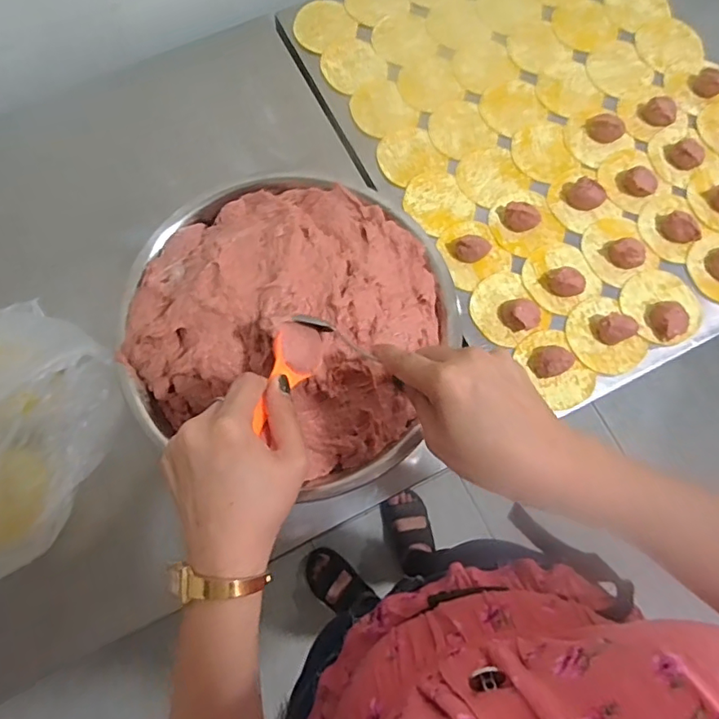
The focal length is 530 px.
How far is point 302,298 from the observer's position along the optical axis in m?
0.409

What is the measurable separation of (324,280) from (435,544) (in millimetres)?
938

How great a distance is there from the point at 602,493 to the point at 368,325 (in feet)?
0.656

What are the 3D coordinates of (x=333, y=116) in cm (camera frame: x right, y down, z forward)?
(-3.3, -29.8, 63.1)

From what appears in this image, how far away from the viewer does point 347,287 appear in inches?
16.21

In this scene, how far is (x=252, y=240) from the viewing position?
0.421 metres

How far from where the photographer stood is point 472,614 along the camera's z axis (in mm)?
358

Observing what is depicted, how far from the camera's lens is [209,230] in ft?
1.450

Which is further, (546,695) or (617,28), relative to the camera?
(617,28)

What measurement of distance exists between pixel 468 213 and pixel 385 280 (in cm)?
21.0

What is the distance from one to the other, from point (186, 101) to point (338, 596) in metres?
1.009

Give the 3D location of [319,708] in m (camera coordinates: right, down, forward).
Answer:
(-0.031, 0.257, 0.401)

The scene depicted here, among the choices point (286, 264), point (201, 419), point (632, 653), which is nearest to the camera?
point (632, 653)

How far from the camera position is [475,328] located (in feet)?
1.876

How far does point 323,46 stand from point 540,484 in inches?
23.61

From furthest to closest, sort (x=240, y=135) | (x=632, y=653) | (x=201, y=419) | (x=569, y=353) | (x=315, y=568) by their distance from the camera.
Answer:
(x=315, y=568) → (x=240, y=135) → (x=569, y=353) → (x=201, y=419) → (x=632, y=653)

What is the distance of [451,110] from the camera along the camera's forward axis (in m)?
0.635

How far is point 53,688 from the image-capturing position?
46.69 inches

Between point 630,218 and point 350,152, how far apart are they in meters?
0.335

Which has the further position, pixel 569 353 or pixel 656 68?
pixel 656 68

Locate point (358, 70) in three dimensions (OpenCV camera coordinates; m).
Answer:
(-0.003, -0.361, 0.643)

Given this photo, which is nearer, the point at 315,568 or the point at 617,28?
the point at 617,28

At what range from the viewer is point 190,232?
0.458 m
